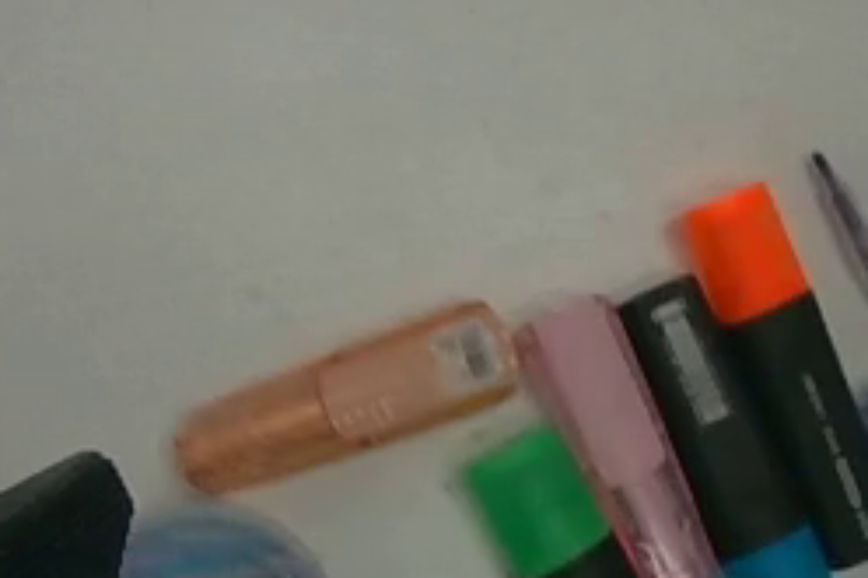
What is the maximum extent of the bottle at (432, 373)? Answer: Roughly 84 mm.
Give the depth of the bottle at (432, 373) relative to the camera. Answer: Roughly 333 mm.
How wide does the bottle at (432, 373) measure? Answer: Roughly 23 mm.
